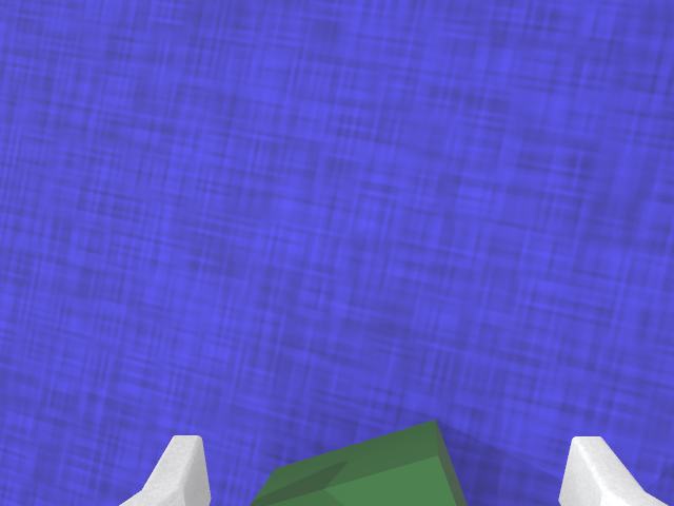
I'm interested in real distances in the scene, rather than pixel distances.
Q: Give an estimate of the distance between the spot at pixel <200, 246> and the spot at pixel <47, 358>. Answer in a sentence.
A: The distance of the spot at pixel <200, 246> from the spot at pixel <47, 358> is about 7.2 centimeters.
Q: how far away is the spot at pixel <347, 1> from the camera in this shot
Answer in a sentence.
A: Measured from the camera, the spot at pixel <347, 1> is 16.3 centimeters away.
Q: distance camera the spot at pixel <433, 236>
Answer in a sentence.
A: By my estimate, the spot at pixel <433, 236> is 15.9 centimeters from the camera.
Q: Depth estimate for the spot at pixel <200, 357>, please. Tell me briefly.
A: The spot at pixel <200, 357> sits 17.2 centimeters from the camera.
